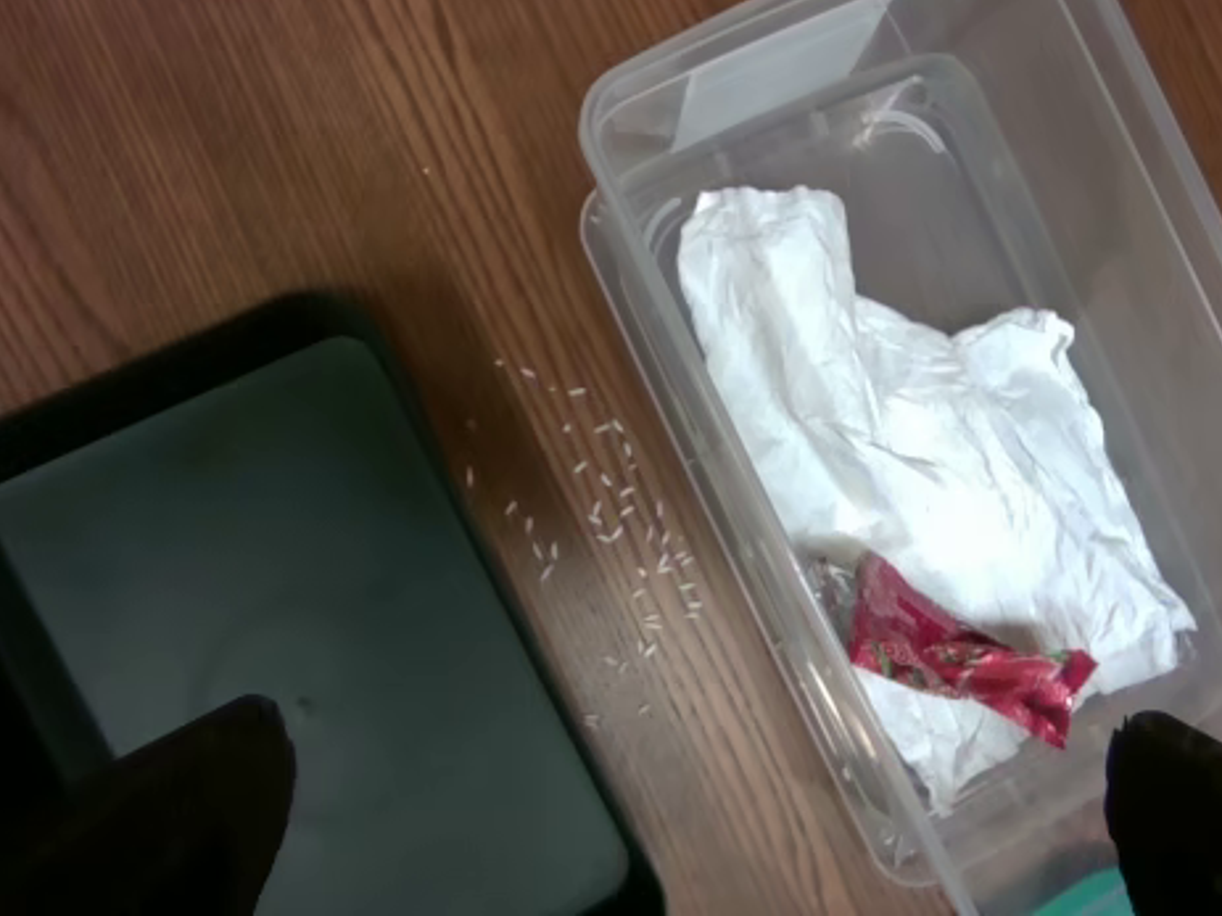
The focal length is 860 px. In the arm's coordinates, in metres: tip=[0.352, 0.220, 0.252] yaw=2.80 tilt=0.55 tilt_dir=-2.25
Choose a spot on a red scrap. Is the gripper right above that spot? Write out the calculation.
Red scrap: pixel (956, 658)
Spot straight below the gripper: (573, 563)
Offset right in the picture ≈ 0.150 m
Offset up in the picture ≈ -0.036 m
Picture right, in the arm's axes = (cos(yaw), sin(yaw)) = (cos(2.80), sin(2.80)) = (-0.942, 0.335)
Picture up, in the arm's axes = (-sin(yaw), cos(yaw)) = (-0.335, -0.942)
Move = offset right · picture right + offset up · picture up = 0.150 · (-0.942, 0.335) + (-0.036) · (-0.335, -0.942) = (-0.129, 0.084) m
Goal = tip + move = (0.352, 0.220) + (-0.129, 0.084) = (0.223, 0.304) m
Distance to move = √((-0.129)² + 0.084²) = 0.154 m
Lined up (within 0.02 m)? 0.154 ≥ 0.02, so no
